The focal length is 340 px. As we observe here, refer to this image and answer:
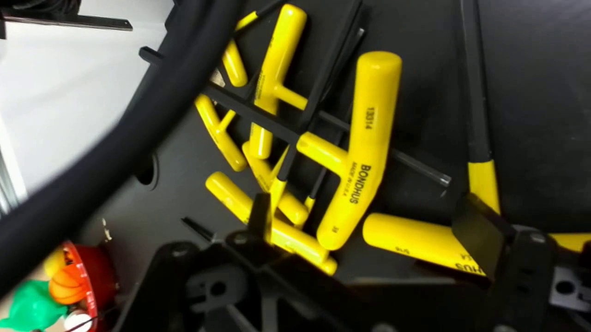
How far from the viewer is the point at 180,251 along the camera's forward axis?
105 millimetres

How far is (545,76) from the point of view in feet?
0.464

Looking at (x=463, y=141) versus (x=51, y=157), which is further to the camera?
(x=51, y=157)

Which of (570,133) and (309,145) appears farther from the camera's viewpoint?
(309,145)

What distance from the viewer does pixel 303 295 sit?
8.3 cm

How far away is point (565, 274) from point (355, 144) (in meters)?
0.090

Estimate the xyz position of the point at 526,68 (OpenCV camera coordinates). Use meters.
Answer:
(0.097, -0.042, 0.145)

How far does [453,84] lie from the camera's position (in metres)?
0.165

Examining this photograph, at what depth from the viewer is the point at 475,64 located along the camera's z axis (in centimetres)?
15.6

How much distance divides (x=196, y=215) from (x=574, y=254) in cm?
32.1

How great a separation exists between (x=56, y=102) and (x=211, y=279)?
1334 millimetres

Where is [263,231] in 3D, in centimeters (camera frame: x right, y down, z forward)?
(-1.3, 2.4, 12.5)

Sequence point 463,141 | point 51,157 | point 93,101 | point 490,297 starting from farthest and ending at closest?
point 93,101
point 51,157
point 463,141
point 490,297

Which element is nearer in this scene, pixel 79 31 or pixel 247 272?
pixel 247 272

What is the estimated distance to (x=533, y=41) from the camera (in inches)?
5.57

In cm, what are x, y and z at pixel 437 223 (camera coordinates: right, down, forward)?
(7.6, 3.1, 18.6)

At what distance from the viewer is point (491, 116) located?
0.158m

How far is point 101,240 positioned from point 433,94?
62.6cm

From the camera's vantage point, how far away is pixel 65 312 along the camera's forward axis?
0.581 meters

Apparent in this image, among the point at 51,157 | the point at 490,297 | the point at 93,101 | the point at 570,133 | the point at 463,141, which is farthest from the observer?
the point at 93,101

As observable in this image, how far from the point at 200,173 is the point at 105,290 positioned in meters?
0.377

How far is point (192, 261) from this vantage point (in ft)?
0.337

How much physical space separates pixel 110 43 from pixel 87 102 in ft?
1.007
